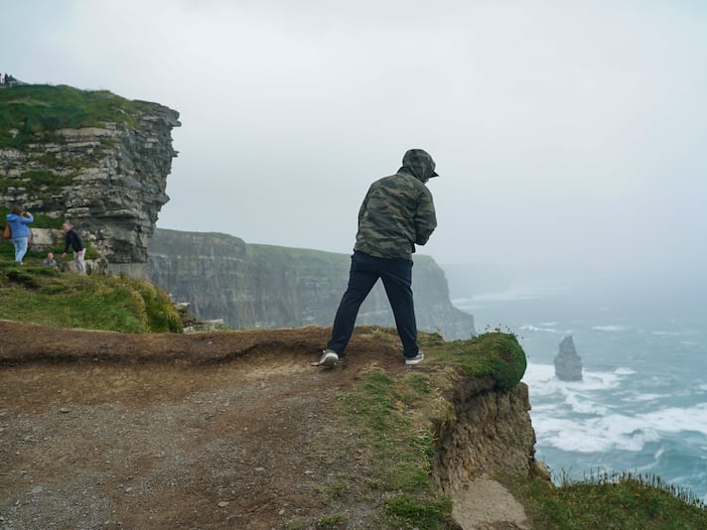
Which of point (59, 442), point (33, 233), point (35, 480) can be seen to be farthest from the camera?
point (33, 233)

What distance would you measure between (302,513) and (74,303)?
11.3 m

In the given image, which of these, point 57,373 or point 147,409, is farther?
point 57,373

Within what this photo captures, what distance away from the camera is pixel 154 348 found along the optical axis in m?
7.87

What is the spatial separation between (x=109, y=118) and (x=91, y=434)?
27209mm

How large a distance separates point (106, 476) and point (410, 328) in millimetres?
4705

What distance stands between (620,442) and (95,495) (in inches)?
2793

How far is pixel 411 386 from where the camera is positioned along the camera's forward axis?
20.7 ft

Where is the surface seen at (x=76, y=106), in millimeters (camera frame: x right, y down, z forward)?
(-17329, -9931, 26650)

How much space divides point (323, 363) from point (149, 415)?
9.06ft

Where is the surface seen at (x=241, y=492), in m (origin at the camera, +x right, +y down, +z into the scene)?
(-1.00, 2.06, 3.81)

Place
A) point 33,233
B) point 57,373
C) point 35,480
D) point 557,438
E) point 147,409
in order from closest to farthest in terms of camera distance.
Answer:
point 35,480
point 147,409
point 57,373
point 33,233
point 557,438

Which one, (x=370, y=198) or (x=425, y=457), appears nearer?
(x=425, y=457)

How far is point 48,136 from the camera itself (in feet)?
77.6

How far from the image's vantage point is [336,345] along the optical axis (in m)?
7.39

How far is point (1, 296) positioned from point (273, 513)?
1158 centimetres

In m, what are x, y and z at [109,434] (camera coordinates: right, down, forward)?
(-2.90, 2.02, 5.05)

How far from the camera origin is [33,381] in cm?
649

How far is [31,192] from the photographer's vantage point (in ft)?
70.2

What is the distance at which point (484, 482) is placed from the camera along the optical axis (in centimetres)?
633

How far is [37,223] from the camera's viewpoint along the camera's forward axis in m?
20.4

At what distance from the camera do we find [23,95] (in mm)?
26433

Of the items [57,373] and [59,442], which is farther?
[57,373]
